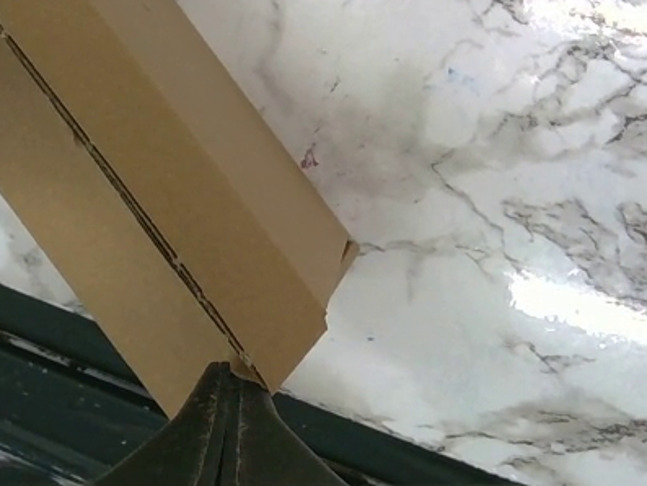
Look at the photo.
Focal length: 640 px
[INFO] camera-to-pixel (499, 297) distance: 0.270 meters.
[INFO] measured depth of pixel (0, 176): 0.164 meters.
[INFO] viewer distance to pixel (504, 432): 0.284 meters.
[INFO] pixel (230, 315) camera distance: 0.158 meters.
